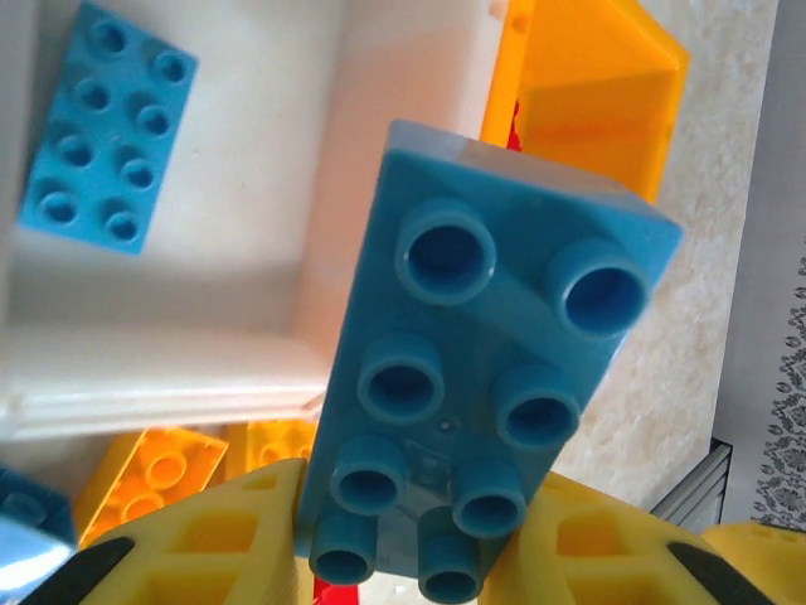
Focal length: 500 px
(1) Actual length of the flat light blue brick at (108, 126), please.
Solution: roughly 6.1 cm
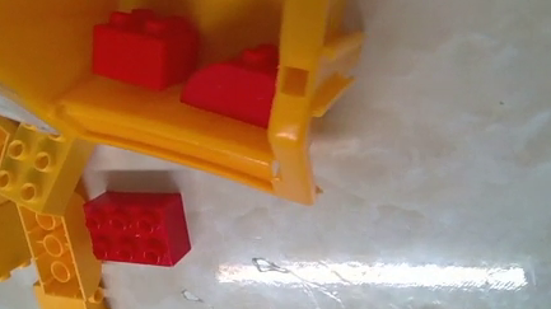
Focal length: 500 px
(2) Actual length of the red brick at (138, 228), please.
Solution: roughly 5.0 cm
